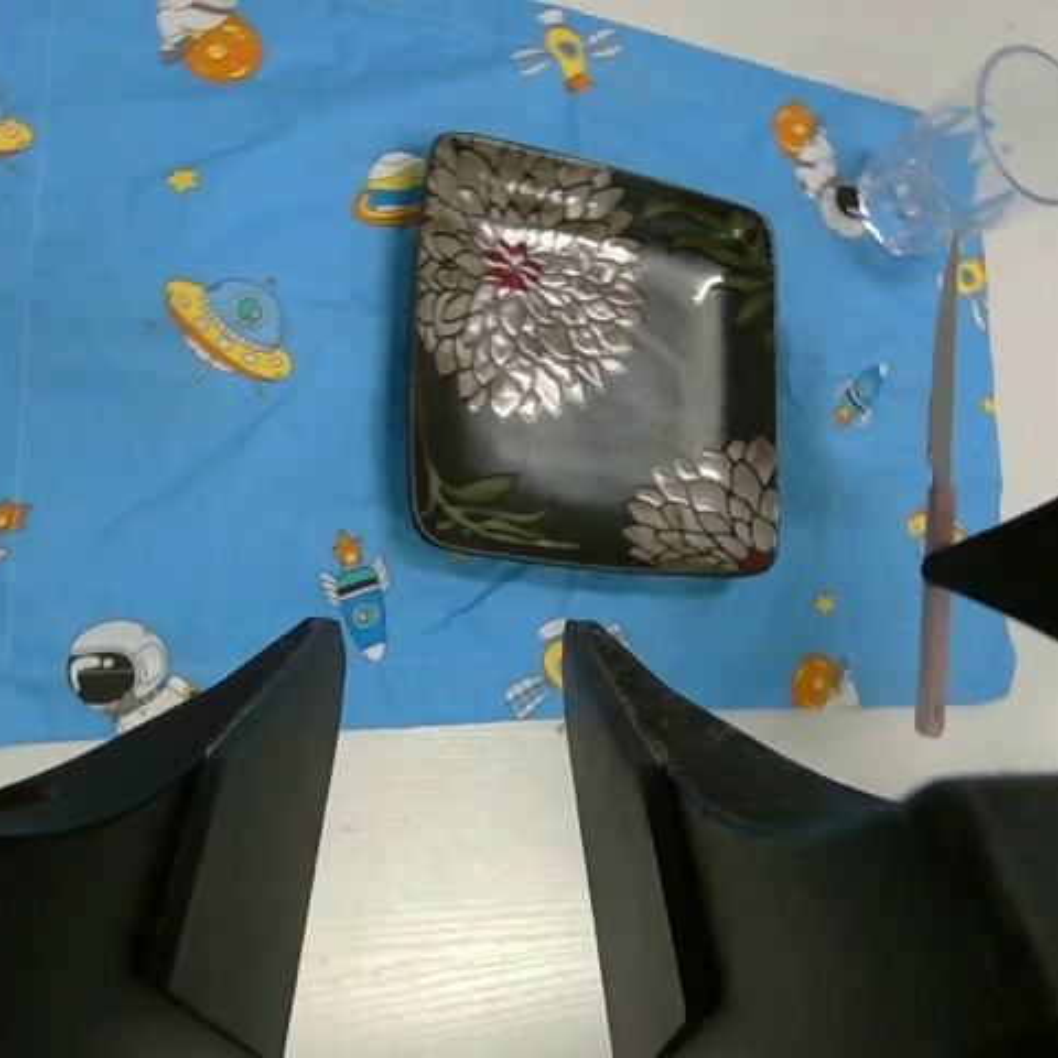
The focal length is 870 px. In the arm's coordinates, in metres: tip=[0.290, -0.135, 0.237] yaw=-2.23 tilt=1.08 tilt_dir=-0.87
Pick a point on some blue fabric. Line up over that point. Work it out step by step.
Blue fabric: pixel (137, 483)
Going straight down, the gripper lands at: (274, 656)
Gap right in the picture ≈ -0.056 m
Gap up in the picture ≈ 0.068 m
Picture right, in the arm's axes = (cos(yaw), sin(yaw)) = (cos(-2.23), sin(-2.23)) = (-0.612, -0.790)
Picture up, in the arm's axes = (-sin(yaw), cos(yaw)) = (0.790, -0.612)
Move = gap right * picture right + gap up * picture up = -0.056 * (-0.612, -0.790) + 0.068 * (0.790, -0.612) = (0.088, 0.003) m
New position = tip + move = (0.290, -0.135) + (0.088, 0.003) = (0.378, -0.132) m
Distance to move = sqrt(0.088^2 + 0.003^2) = 0.088 m
Lined up to begin with (within 0.02 m)? 0.088 >= 0.02, so no
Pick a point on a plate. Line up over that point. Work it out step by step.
Plate: pixel (594, 373)
Going straight down, the gripper lands at: (274, 656)
Gap right in the picture ≈ 0.145 m
Gap up in the picture ≈ 0.134 m
Picture right, in the arm's axes = (cos(yaw), sin(yaw)) = (cos(-2.23), sin(-2.23)) = (-0.612, -0.790)
Picture up, in the arm's axes = (-sin(yaw), cos(yaw)) = (0.790, -0.612)
Move = gap right * picture right + gap up * picture up = 0.145 * (-0.612, -0.790) + 0.134 * (0.790, -0.612) = (0.017, -0.197) m
New position = tip + move = (0.290, -0.135) + (0.017, -0.197) = (0.307, -0.332) m
Distance to move = sqrt(0.017^2 + (-0.197)^2) = 0.198 m
Lined up to begin with (within 0.02 m)? 0.198 >= 0.02, so no
